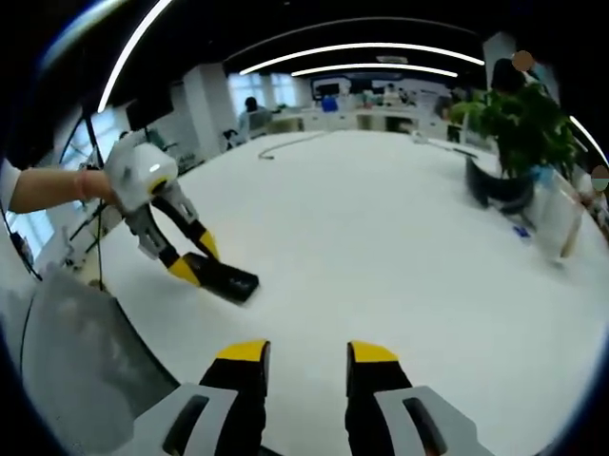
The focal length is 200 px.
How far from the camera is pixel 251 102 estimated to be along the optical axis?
2260 millimetres

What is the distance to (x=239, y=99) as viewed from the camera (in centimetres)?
363.9

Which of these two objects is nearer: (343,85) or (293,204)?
(293,204)

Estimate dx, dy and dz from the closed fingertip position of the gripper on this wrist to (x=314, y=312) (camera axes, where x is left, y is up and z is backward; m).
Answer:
(0.002, -0.013, -0.067)

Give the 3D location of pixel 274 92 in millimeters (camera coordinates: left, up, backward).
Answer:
(857, 4184, -4370)

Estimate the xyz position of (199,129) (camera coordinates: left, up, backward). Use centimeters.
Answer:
(199.7, 215.5, -296.6)

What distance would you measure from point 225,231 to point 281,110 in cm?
507.3

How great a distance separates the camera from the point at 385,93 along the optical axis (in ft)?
11.792

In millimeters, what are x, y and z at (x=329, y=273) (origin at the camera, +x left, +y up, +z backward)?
(-28, -34, -232)

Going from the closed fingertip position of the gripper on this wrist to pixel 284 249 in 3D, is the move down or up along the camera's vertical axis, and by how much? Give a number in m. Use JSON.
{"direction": "up", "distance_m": 0.048}

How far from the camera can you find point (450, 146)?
64.7cm

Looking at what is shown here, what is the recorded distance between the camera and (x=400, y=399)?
4.9 centimetres

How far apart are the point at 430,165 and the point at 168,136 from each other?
13.627ft

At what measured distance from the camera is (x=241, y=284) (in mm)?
216

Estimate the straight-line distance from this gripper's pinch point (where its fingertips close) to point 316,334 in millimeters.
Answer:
56

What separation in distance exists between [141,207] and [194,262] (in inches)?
4.25

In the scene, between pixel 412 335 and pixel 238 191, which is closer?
pixel 412 335

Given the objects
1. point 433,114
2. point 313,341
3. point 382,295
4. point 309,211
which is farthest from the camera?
point 433,114

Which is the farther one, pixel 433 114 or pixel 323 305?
pixel 433 114

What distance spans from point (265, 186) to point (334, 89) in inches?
206.45

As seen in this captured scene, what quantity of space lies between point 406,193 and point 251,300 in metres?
0.334

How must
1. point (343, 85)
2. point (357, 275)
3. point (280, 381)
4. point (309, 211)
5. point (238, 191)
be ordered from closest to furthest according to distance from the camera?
point (280, 381) < point (357, 275) < point (309, 211) < point (238, 191) < point (343, 85)

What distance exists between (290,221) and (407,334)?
239 millimetres

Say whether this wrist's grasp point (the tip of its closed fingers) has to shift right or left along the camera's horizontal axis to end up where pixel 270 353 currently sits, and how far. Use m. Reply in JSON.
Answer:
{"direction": "left", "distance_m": 0.043}

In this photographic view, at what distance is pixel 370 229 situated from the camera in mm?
282

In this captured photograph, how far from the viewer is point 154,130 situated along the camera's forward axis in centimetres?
122.6

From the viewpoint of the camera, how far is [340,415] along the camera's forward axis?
0.372 feet
